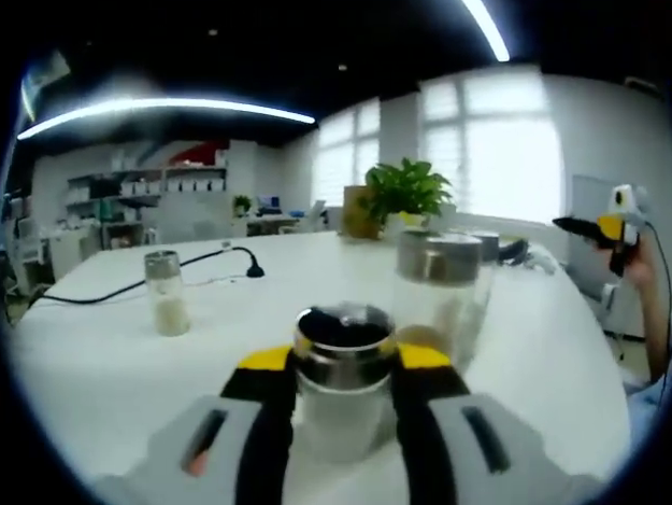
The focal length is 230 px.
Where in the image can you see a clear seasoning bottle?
[341,372]

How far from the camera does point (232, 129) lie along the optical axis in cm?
429.1

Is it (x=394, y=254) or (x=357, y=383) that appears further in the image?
(x=394, y=254)

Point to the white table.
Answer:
(91, 369)

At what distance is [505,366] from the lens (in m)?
0.15

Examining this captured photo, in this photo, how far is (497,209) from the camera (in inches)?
71.77

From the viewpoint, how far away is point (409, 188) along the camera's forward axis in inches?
32.17

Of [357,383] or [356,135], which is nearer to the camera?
[357,383]

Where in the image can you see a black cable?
(134, 285)

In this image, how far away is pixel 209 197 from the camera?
1176mm

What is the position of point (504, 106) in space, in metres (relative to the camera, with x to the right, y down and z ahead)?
(1.782, -1.557, 1.485)

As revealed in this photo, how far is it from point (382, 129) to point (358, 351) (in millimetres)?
3366

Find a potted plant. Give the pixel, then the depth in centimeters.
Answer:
(406, 193), 82.3 centimeters

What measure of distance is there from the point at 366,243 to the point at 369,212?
128 millimetres

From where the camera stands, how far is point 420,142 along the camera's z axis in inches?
95.36

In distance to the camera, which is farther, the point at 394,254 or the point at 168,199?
the point at 168,199

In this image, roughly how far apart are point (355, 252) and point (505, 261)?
51.2 centimetres

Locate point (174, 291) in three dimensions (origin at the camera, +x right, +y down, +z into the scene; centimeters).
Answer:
(-17.4, 4.2, 19.4)

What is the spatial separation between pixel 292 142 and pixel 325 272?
206.49 inches

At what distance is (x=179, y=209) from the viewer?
107.9cm

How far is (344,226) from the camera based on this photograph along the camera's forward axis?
1105mm
